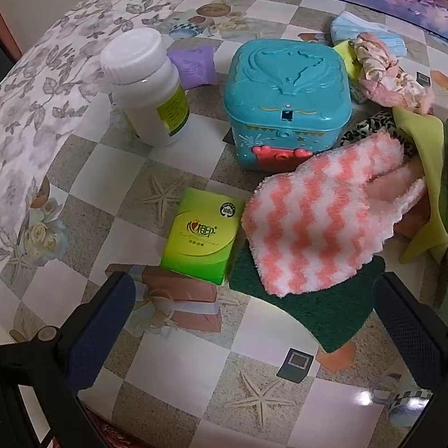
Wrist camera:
Looking at the picture, what's the actual width of the green tissue pack at pixel (202,237)?
It's about 47mm across.

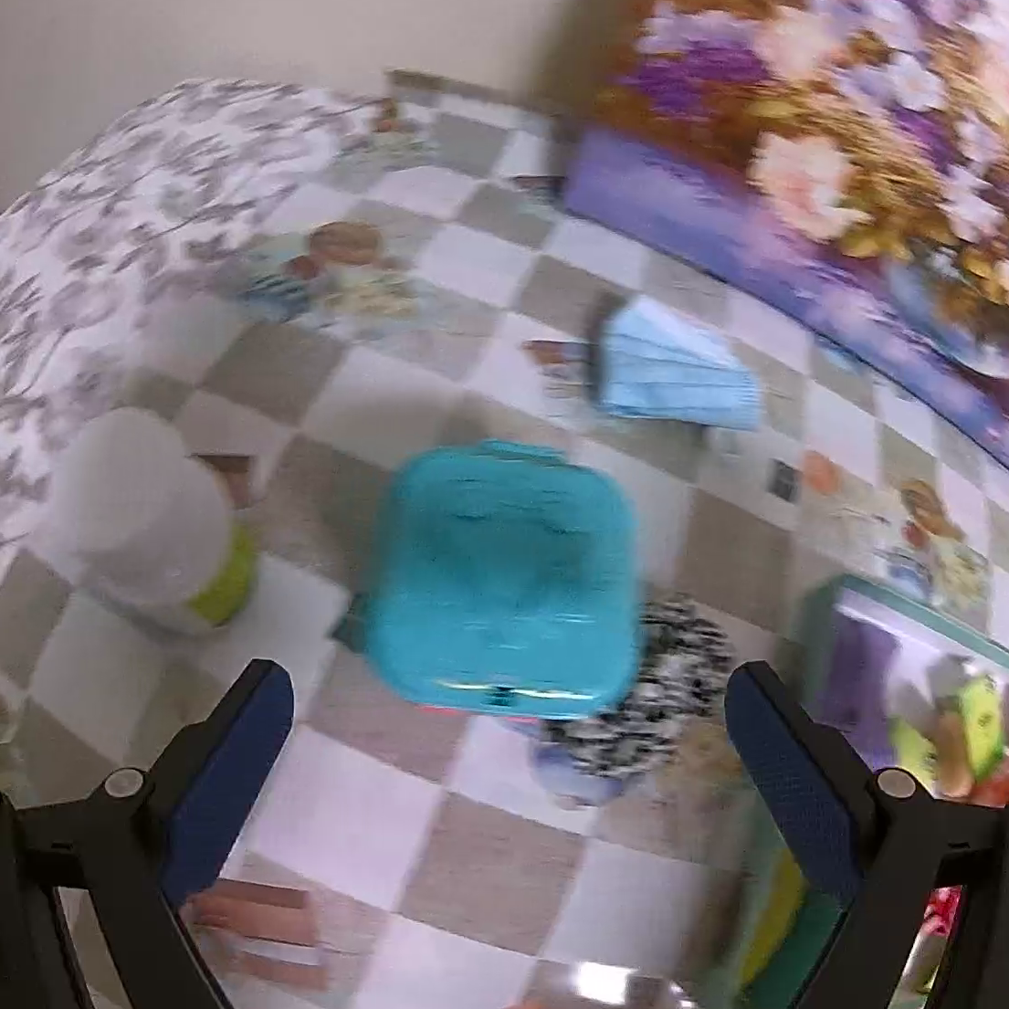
Looking at the picture, what's the actual width of the teal plastic toy at pixel (505,599)?
It's about 79mm across.

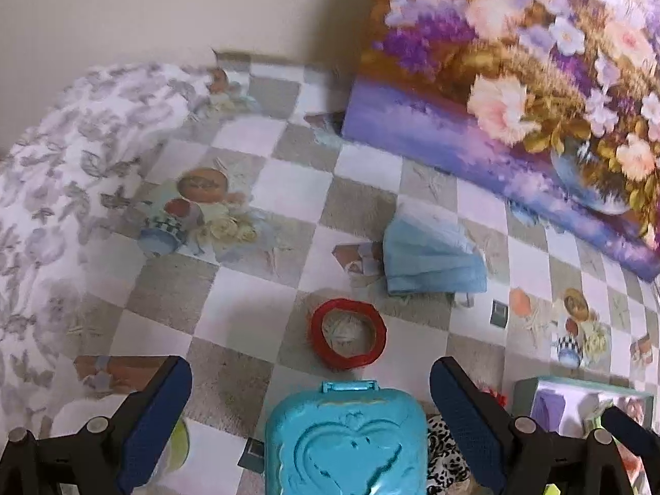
Looking at the picture, what's the actual width of the red tape roll at pixel (336,361)?
It's about 58mm across.

